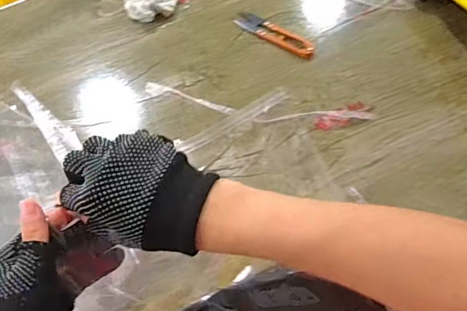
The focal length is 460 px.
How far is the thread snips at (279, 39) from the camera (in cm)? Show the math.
Endpoints: (236, 16), (314, 54)
Physical span ~ 11.3 cm
Span in pixels = sqrt((314 - 236)**2 + (54 - 16)**2) = 87 px
Distance from the camera = focal length * physical span / span in pixels = 460 * 11.3 / 87 = 59.7 cm
